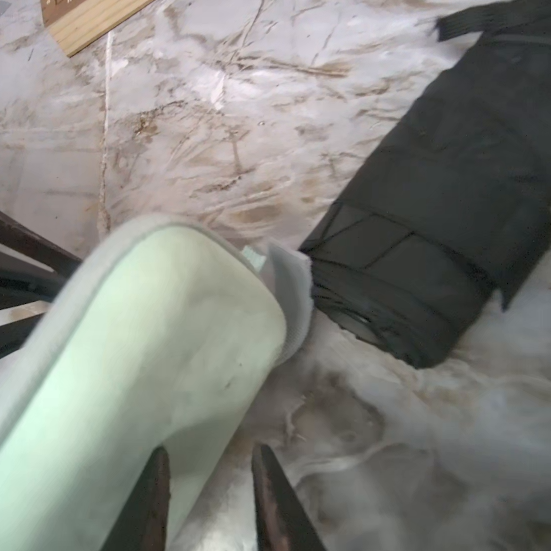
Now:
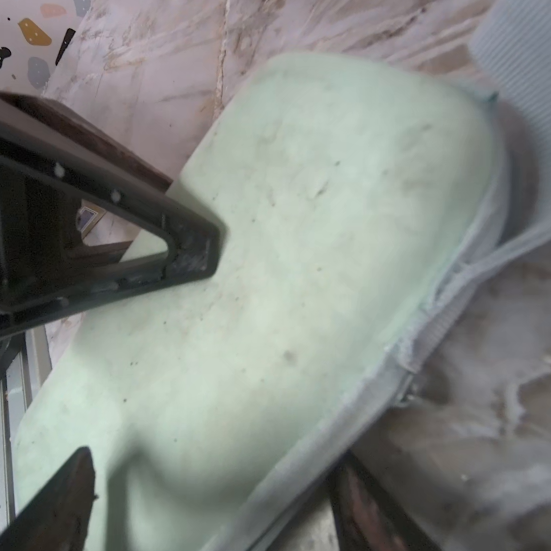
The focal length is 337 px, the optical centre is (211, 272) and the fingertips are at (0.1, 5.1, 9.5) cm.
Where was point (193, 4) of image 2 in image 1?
[73, 112]
